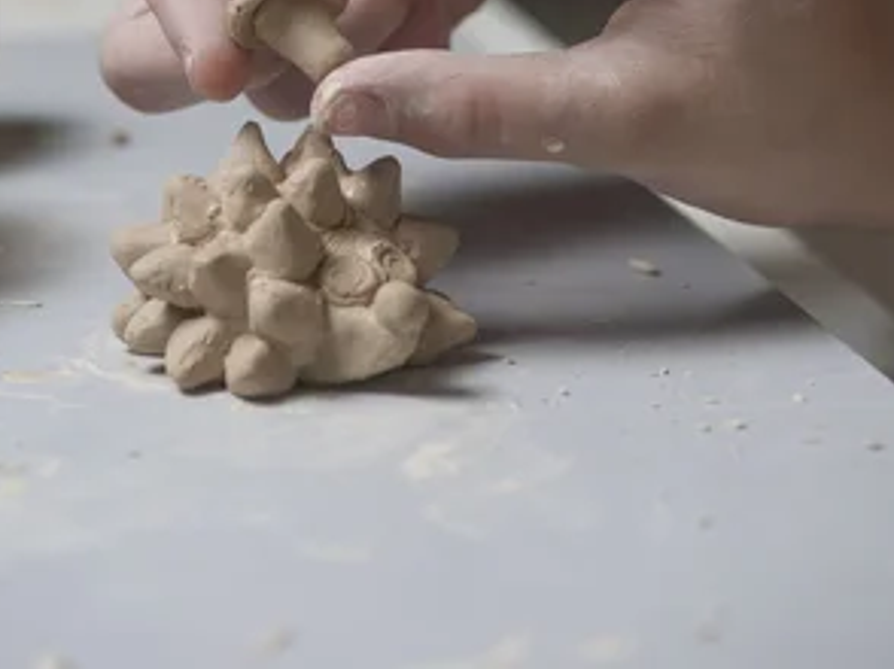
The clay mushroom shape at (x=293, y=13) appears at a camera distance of 641 millimeters.
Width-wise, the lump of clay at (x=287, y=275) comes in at 57 millimeters.
